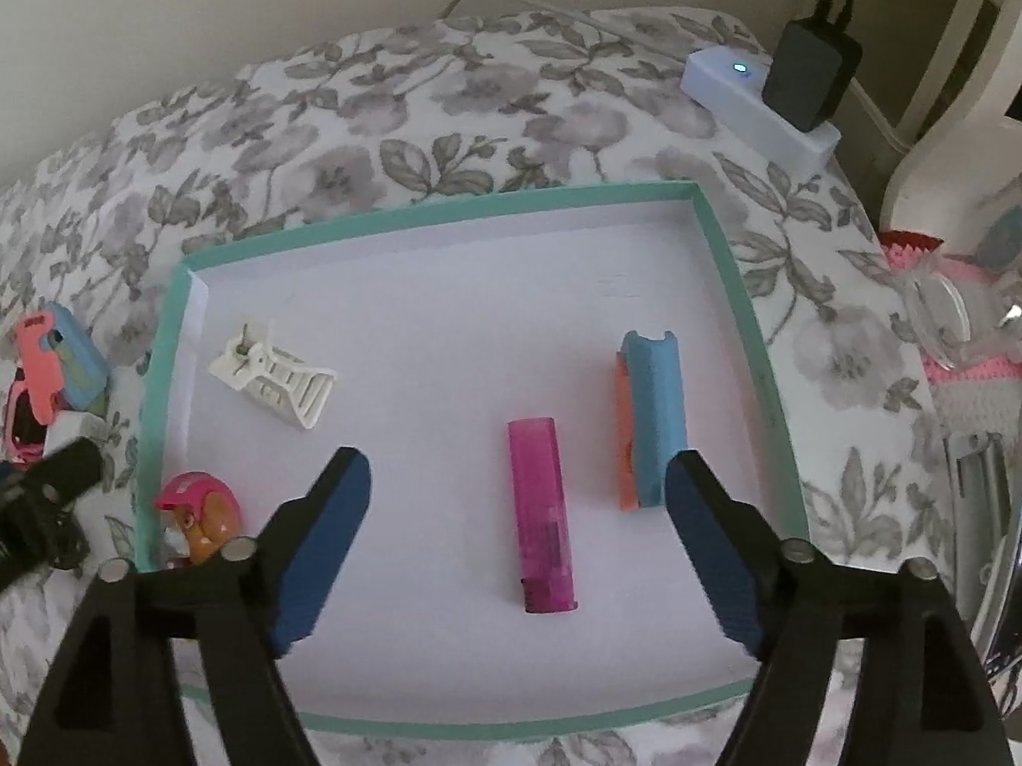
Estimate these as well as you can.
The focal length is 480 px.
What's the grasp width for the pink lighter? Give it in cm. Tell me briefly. Maybe 2.0 cm.
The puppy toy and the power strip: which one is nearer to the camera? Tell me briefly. The puppy toy, I think.
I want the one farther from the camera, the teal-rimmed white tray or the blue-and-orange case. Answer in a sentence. The teal-rimmed white tray is farther.
